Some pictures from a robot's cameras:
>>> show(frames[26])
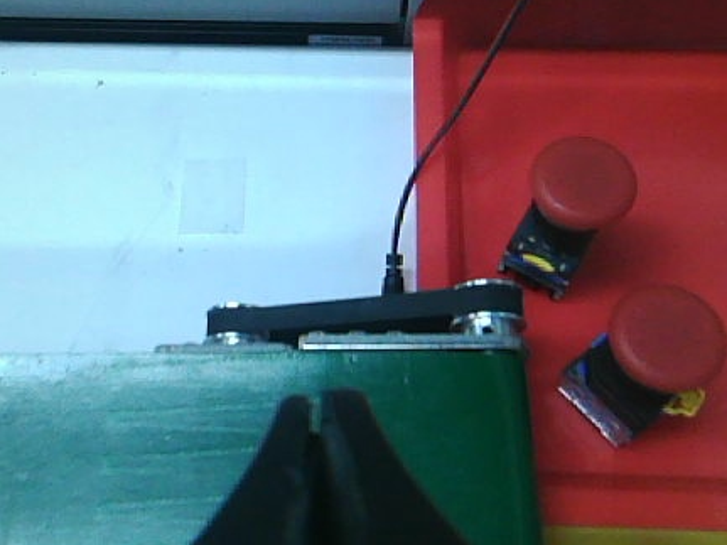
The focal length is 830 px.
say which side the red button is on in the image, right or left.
Right
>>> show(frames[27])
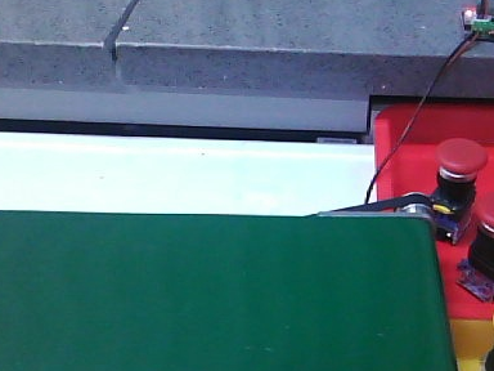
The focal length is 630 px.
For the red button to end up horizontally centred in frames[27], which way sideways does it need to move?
Left
